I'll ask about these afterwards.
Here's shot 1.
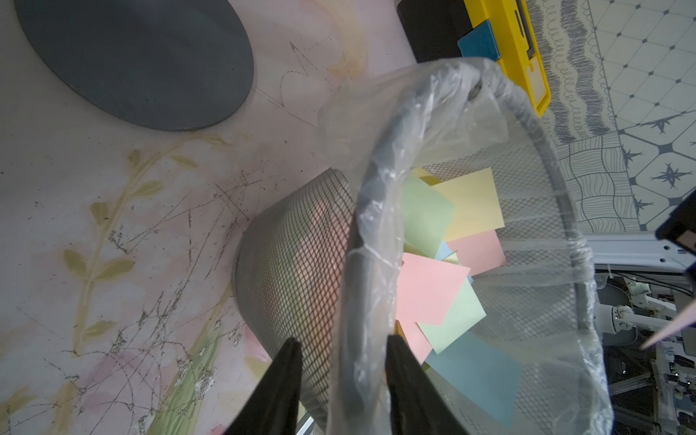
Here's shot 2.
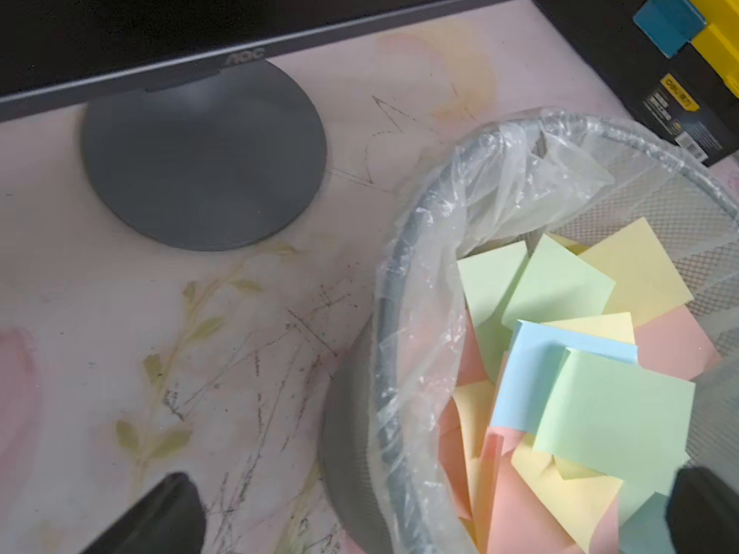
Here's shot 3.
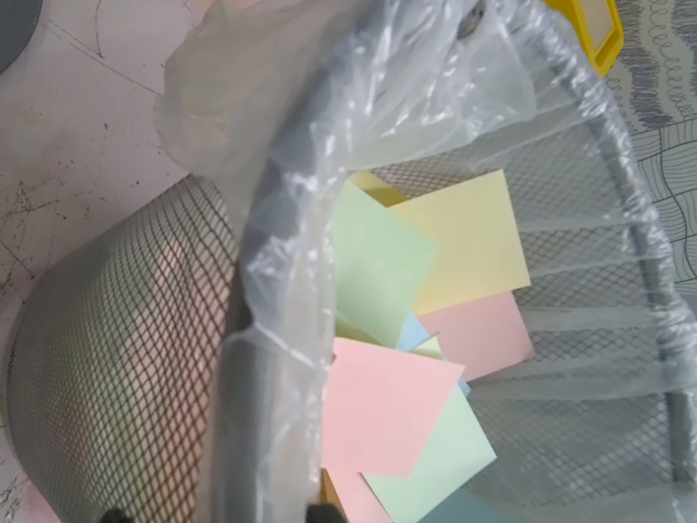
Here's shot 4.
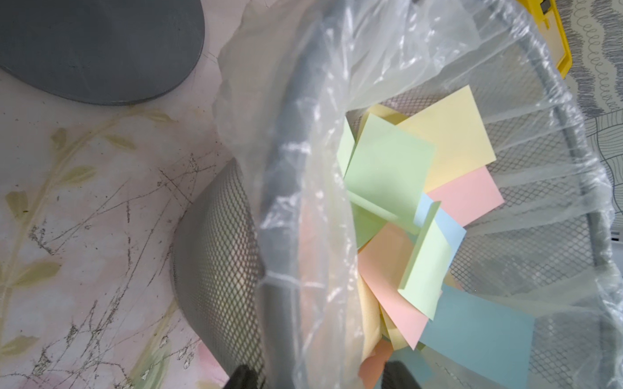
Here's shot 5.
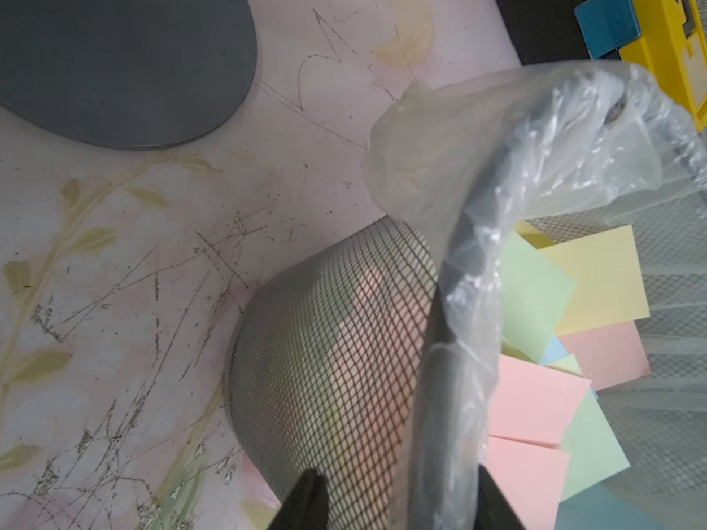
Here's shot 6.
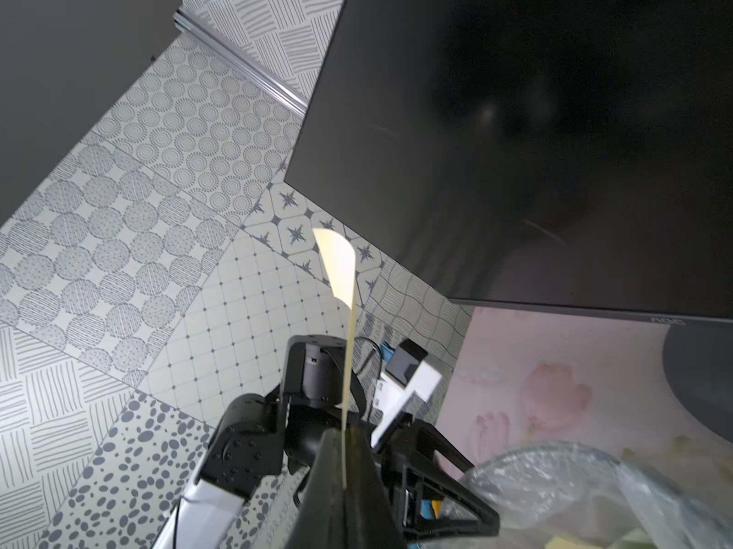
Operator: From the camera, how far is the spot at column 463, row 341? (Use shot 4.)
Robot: Estimated at 7.2 inches.
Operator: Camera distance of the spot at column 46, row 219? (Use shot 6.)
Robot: It's about 20.1 inches away.
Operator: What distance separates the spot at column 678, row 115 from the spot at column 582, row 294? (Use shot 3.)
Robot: I'd say 22.0 inches.
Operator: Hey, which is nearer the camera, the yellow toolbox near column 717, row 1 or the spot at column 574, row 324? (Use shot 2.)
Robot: The spot at column 574, row 324 is in front.
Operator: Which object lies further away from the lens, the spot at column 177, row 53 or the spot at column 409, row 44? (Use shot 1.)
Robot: Probably the spot at column 409, row 44.
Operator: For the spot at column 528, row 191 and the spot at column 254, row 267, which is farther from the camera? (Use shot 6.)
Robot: I'd go with the spot at column 254, row 267.
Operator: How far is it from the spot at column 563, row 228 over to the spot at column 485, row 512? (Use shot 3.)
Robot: ~4.9 inches
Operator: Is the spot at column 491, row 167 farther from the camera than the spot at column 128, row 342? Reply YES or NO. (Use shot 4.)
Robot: NO.
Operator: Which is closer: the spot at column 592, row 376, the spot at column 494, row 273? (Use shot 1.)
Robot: the spot at column 592, row 376
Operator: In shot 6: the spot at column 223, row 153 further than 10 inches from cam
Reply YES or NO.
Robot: YES.
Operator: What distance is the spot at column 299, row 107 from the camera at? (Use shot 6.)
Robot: Approximately 29.0 inches.
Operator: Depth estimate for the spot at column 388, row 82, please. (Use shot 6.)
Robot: About 8.2 inches.
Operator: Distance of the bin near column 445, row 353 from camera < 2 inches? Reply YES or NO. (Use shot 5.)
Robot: NO.
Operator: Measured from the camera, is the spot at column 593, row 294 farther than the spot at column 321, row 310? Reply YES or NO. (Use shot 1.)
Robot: YES.
